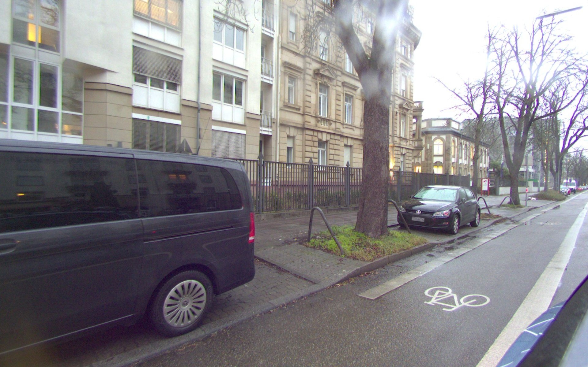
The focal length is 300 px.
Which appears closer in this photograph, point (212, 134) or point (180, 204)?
point (180, 204)

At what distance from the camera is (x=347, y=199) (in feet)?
45.2

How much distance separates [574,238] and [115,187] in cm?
1103

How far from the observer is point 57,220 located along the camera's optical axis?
2.38 metres

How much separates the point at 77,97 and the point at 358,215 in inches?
558

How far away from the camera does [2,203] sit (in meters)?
2.16

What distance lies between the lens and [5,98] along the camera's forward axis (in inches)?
435

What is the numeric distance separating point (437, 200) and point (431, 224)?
832 mm

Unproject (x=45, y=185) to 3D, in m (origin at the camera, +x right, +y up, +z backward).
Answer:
(-1.89, -0.04, -2.35)

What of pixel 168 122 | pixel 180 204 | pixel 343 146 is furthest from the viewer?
pixel 343 146

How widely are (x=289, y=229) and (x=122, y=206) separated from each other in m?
5.99

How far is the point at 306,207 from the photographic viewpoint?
465 inches

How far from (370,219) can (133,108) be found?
431 inches

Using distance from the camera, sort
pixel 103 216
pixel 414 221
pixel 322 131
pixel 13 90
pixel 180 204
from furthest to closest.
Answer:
pixel 322 131
pixel 13 90
pixel 414 221
pixel 180 204
pixel 103 216

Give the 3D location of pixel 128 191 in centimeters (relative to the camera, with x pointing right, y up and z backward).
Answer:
(-146, -10, -275)

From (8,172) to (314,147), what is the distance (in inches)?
748

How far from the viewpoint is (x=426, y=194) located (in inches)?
445

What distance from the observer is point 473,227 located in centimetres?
1053

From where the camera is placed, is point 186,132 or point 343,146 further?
point 343,146

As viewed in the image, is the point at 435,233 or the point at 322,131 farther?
the point at 322,131

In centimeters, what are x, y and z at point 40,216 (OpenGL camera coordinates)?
(-189, -26, -230)

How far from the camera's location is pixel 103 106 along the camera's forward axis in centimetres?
1214

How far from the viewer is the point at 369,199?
7095 mm
